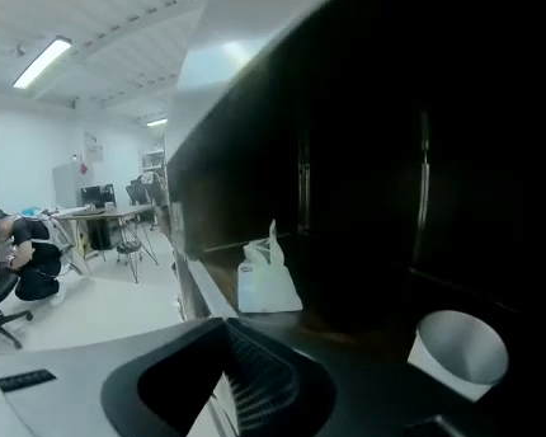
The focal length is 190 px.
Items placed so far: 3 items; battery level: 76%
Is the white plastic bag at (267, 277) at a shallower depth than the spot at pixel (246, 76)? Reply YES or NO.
NO.
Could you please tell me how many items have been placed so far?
So far, 3 items have been placed.
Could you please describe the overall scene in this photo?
A dark, open compartment or shelf fills the right side, holding a white bag-like package and a white cup-shaped container. On the left is a bright room with white walls, ceiling lights, desks and chairs, where a person in dark clothing is crouching or sitting low. Part of a dark gripper shows at the bottom edge.
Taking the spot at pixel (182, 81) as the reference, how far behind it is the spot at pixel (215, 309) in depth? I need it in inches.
3.5
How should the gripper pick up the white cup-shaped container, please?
Gently, without squeezing too hard.
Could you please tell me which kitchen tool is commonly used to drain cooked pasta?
A colander.
